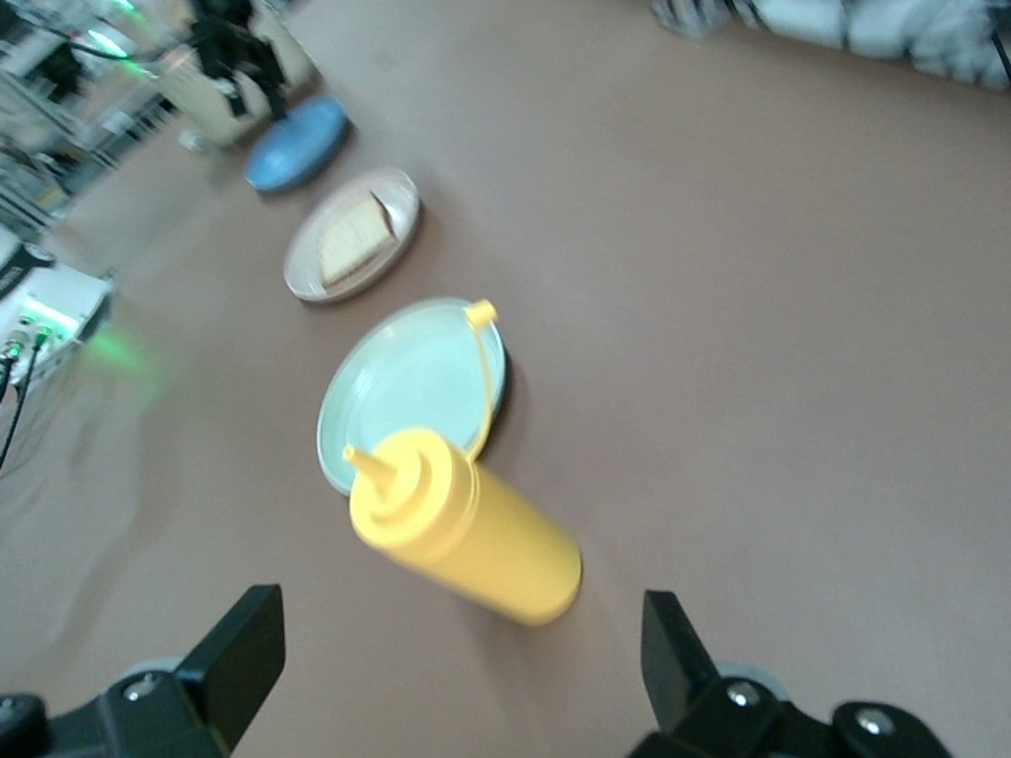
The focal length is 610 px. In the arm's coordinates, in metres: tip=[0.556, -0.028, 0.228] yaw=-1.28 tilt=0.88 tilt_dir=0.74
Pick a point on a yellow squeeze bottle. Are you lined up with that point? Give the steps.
Yellow squeeze bottle: at (430, 506)
Spot straight below the gripper: (687, 718)
Gap right in the image ≈ -0.062 m
Gap up in the image ≈ 0.071 m
Image right, in the arm's axes = (cos(yaw), sin(yaw)) = (cos(-1.28), sin(-1.28)) = (0.287, -0.958)
Image up, in the arm's axes = (-sin(yaw), cos(yaw)) = (0.958, 0.287)
Move = gap right × image right + gap up × image up = -0.062 × (0.287, -0.958) + 0.071 × (0.958, 0.287) = (0.050, 0.080) m
Target = tip + move = (0.556, -0.028) + (0.050, 0.080) = (0.606, 0.052) m
Distance to move = √(0.050² + 0.080²) = 0.094 m
Lined up (within 0.02 m)? 0.094 ≥ 0.02, so no
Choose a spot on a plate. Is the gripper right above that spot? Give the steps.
Plate: at (413, 375)
Spot straight below the gripper: (687, 718)
Gap right in the image ≈ -0.198 m
Gap up in the image ≈ 0.300 m
Image right, in the arm's axes = (cos(yaw), sin(yaw)) = (cos(-1.28), sin(-1.28)) = (0.287, -0.958)
Image up, in the arm's axes = (-sin(yaw), cos(yaw)) = (0.958, 0.287)
Move = gap right × image right + gap up × image up = -0.198 × (0.287, -0.958) + 0.300 × (0.958, 0.287) = (0.231, 0.276) m
Target = tip + move = (0.556, -0.028) + (0.231, 0.276) = (0.787, 0.248) m
Distance to move = √(0.231² + 0.276²) = 0.360 m
Lined up (within 0.02 m)? 0.360 ≥ 0.02, so no
